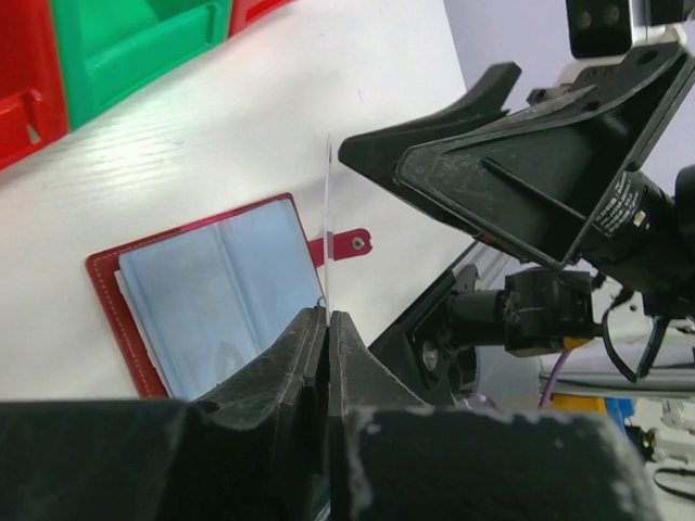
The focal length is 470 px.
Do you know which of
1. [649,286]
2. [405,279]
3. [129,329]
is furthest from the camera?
[405,279]

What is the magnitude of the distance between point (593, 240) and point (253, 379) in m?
0.22

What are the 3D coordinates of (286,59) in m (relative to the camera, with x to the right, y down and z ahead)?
(-0.049, -0.160, 0.374)

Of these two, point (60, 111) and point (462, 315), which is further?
point (462, 315)

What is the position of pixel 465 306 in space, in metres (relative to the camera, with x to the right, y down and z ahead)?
(0.128, 0.050, 0.512)

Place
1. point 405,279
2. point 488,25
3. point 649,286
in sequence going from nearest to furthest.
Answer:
point 649,286 → point 405,279 → point 488,25

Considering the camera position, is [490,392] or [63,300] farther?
[490,392]

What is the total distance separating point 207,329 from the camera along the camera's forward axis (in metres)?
0.27

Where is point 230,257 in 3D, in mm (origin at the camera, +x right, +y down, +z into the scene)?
(-73, -2, 294)

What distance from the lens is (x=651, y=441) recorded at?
4.219 feet

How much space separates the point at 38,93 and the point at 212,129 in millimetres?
131

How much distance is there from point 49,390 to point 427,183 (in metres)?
0.19

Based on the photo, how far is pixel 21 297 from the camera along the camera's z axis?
0.21 m

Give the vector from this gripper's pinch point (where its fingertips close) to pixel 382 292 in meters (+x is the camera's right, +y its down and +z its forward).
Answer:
(0.039, 0.012, 0.293)

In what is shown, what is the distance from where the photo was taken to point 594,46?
0.829 feet

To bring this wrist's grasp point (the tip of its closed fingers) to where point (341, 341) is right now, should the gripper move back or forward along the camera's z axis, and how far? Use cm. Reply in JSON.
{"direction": "back", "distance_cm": 3.9}

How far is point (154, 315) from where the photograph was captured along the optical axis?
24.9cm

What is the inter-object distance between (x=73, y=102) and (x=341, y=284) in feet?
0.80

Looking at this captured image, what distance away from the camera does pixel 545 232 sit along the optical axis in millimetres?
198

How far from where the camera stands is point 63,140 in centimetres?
22.9

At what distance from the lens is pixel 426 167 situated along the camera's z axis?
18.4 cm

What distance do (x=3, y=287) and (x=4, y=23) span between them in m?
0.11

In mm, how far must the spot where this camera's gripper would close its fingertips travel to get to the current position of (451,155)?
84

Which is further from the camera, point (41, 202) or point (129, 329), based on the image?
point (129, 329)

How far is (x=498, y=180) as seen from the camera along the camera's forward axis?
0.19m

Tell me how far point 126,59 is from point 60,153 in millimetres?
57

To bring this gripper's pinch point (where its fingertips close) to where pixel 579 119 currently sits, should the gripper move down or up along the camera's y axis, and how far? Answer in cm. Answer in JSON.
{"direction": "up", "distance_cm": 7.4}
